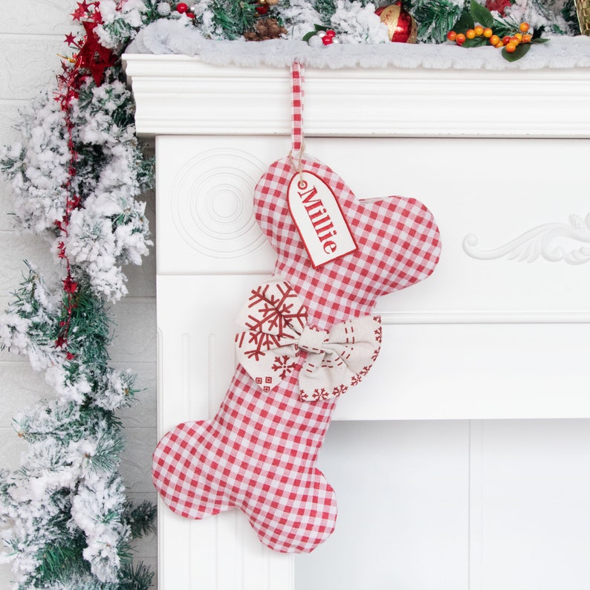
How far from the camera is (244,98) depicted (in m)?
0.79

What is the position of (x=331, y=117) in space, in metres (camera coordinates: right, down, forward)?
(0.05, -0.24, 0.80)

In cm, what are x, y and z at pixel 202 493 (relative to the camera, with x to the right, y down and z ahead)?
(-12, 27, 79)

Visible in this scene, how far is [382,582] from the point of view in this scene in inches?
43.5

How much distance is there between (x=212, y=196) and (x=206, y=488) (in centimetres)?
40

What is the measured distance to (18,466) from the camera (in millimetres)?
1047

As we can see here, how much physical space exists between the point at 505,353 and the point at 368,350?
0.24 m

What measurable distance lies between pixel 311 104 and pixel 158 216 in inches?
10.3

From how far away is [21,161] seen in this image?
90 cm

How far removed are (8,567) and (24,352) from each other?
0.44m

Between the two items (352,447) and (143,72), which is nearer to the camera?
(143,72)

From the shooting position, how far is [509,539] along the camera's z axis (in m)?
1.12

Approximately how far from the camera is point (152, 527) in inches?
39.6

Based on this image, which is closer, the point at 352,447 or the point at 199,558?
the point at 199,558

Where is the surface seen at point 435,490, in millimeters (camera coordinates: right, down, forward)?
(264, 367, 1098)

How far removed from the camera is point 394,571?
111 cm

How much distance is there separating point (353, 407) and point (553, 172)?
45 centimetres

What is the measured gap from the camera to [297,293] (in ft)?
2.52

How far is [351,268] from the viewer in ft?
2.49

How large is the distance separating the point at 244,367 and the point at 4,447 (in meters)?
0.57

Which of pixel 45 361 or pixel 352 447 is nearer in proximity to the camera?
pixel 45 361
